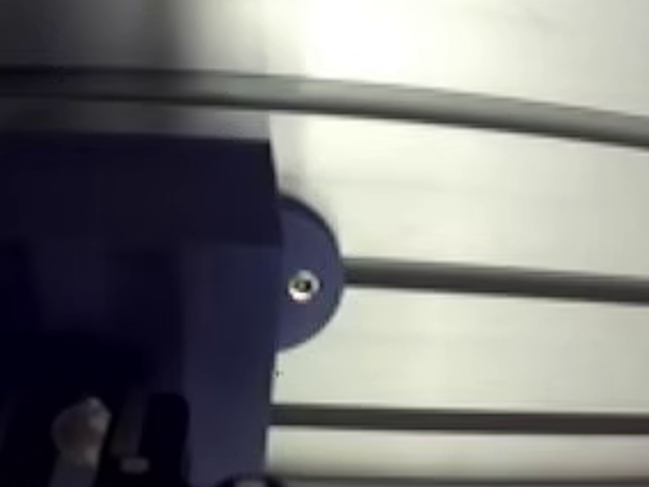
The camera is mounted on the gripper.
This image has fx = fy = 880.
Operator: Work out how far the surface at [71, 435] is from the camera's viewpoint.
(1) 0.294m (2) 0.093m (3) 0.165m
Robot: 3
Operator: I need the actual distance from the surface at [442, 232] to the surface at [71, 435], not the on-screen one.
(1) 0.247m (2) 0.124m (3) 0.988m (4) 0.494m
Robot: 2
Operator: How far apart are the surface at [366, 168] and the surface at [499, 444] in real space, point to point?
(1) 0.075m (2) 0.151m (3) 0.106m
Robot: 3
Operator: 0.6m — is the surface at [499, 444] closer than that to the camera?
(1) No (2) Yes
Robot: 2
Operator: What is the distance between the camera and the surface at [419, 110]?
(1) 0.238m (2) 0.060m (3) 0.120m (4) 0.030m
Robot: 1
Operator: Looking at this photo, what's the depth of the surface at [366, 168]?
(1) 0.515m (2) 0.759m (3) 0.238m (4) 0.350m
Robot: 3
Operator: Find the depth of the surface at [609, 78].
(1) 0.450m (2) 0.233m
Robot: 2
